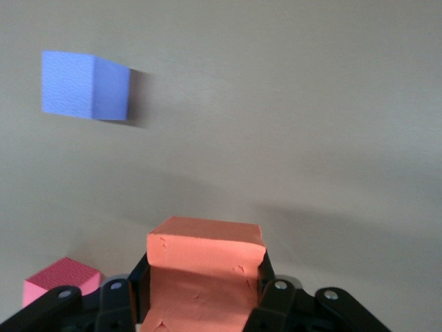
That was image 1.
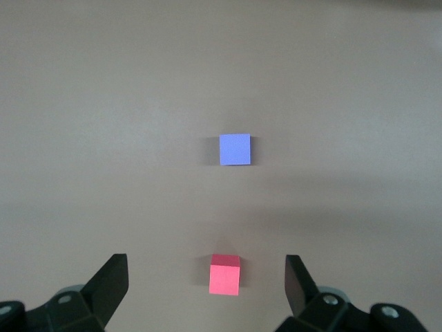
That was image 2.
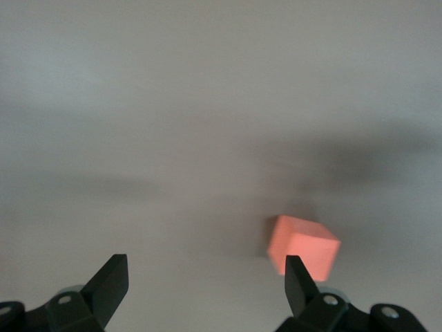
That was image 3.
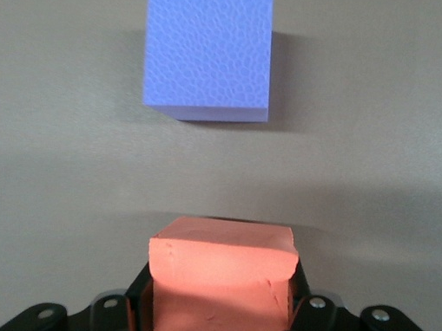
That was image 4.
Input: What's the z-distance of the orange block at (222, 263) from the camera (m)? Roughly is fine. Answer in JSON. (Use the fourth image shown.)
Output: {"value_m": 0.13}
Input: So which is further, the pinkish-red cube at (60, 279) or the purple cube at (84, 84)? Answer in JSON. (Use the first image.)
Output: {"value": "pinkish-red cube"}
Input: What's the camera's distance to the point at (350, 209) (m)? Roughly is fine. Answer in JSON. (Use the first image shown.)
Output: {"value_m": 0.27}
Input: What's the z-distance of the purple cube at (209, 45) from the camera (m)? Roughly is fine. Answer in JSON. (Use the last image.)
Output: {"value_m": 0.16}
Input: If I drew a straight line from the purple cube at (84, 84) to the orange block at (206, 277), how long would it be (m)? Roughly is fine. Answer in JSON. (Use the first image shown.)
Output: {"value_m": 0.22}
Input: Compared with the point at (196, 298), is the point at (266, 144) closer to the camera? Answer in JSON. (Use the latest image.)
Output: {"value": false}
